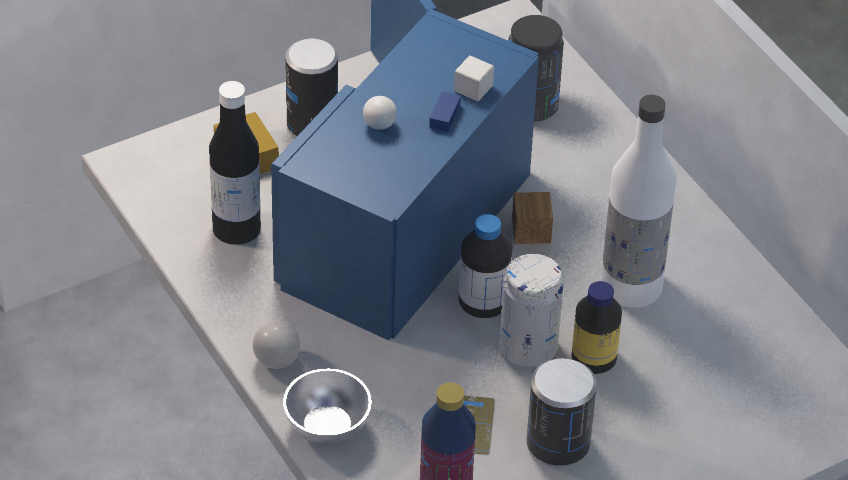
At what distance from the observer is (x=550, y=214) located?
330.8 cm

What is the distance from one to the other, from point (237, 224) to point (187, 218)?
8.6cm

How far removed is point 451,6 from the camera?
458.6 cm

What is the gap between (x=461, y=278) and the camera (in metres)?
3.225

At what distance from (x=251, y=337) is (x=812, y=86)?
73.0 centimetres

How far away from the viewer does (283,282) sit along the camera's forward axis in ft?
10.679

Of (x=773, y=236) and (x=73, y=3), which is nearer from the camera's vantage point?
(x=773, y=236)

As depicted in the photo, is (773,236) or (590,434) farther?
(773,236)

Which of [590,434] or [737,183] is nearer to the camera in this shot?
[590,434]

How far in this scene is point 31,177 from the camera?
153.90 inches

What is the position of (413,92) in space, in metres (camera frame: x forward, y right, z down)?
(3.226, -0.013, -0.177)

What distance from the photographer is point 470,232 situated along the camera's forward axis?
10.854 feet

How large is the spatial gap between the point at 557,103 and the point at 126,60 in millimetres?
707

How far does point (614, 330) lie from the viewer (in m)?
3.143

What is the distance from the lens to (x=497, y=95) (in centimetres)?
322.6

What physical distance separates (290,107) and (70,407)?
741 mm

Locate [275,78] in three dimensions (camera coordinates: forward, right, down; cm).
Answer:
(404.1, -22.3, -24.2)

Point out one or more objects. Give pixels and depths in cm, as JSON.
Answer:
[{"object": "block", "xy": [444, 111], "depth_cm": 318.1}, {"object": "ball", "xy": [276, 344], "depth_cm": 314.0}]
